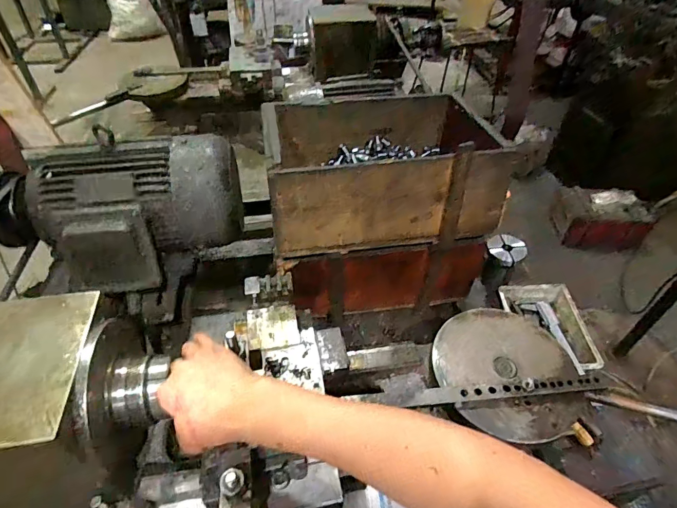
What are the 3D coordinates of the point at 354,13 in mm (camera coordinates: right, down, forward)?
(45, -673, 1153)

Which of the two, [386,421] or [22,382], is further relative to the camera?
[22,382]

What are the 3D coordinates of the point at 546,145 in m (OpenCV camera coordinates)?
(1.222, -0.634, 2.416)

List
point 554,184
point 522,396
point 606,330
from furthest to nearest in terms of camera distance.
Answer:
point 554,184
point 606,330
point 522,396

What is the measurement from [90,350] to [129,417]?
3.01 inches

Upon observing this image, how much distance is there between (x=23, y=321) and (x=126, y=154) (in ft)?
1.054

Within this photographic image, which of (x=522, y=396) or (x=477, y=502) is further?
(x=522, y=396)

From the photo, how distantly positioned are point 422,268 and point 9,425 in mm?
565

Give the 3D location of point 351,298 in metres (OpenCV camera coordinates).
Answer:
(0.025, 0.087, 0.800)

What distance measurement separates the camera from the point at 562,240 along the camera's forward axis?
201.2 centimetres

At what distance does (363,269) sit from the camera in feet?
2.543

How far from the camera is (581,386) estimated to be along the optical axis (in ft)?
1.711

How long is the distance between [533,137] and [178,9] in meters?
2.220

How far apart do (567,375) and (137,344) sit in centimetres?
54.0

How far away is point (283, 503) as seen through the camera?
0.385 m

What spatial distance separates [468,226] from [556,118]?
230.2cm

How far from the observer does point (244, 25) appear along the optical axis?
2562 millimetres

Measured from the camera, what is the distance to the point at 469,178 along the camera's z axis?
0.593 metres

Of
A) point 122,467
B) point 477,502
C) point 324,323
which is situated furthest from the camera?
point 324,323

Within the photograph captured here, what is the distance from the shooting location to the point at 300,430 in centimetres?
31.8

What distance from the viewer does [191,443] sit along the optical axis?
0.351 metres

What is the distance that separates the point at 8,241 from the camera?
65.7 centimetres

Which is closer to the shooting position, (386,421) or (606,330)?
(386,421)
